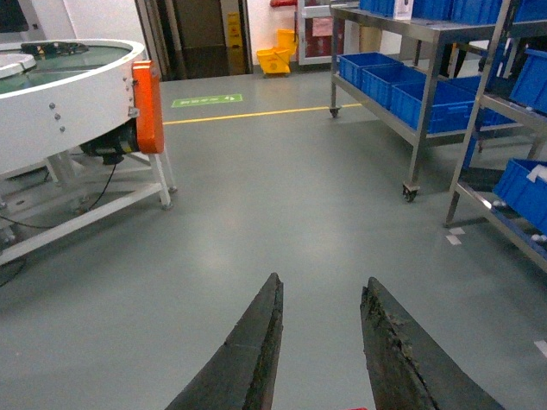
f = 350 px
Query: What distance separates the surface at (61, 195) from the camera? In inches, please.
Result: Approximately 77 inches.
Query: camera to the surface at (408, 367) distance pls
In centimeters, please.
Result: Approximately 7 centimeters.
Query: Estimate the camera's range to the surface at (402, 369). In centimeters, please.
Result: Approximately 7 centimeters.
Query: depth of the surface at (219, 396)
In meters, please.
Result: Approximately 0.06 meters.
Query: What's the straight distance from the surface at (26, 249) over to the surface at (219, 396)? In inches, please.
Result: Approximately 75 inches.
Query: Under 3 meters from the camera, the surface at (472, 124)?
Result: Yes.
